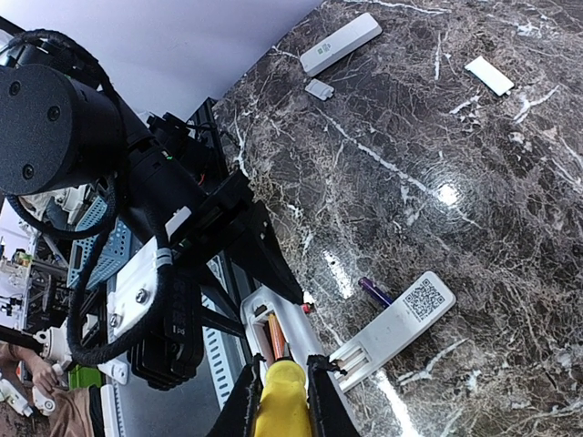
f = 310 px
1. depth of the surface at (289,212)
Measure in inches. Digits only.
16
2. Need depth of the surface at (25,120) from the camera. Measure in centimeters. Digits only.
9
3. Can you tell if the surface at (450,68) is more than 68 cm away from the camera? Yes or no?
No
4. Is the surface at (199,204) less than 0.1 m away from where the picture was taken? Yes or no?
No
